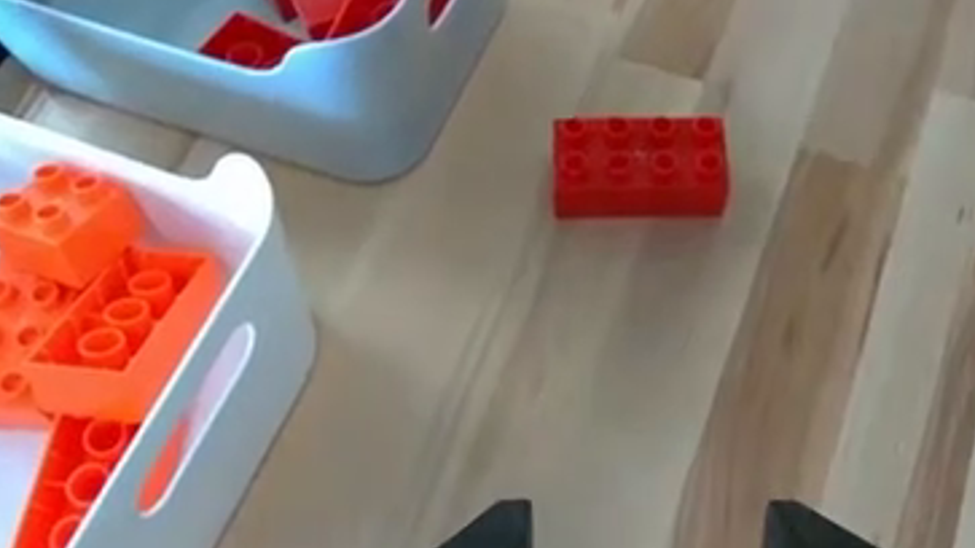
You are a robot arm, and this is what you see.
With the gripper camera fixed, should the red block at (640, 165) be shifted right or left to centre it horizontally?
Left.
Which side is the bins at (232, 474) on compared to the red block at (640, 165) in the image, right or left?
Left.
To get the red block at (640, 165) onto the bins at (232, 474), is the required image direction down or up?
Down.
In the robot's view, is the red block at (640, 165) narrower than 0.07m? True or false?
True.
